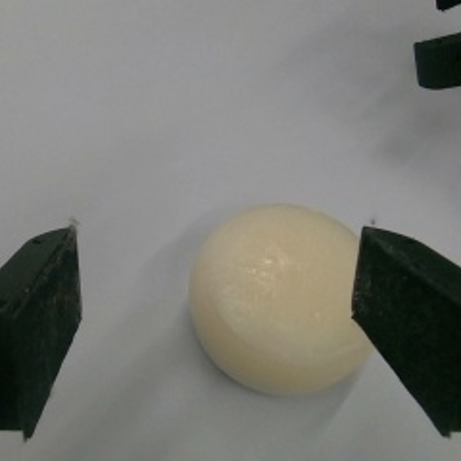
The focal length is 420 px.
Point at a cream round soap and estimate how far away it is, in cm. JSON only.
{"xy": [281, 337], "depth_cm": 13.2}
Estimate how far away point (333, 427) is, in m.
0.15
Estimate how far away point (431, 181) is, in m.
0.22
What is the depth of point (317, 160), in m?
0.22
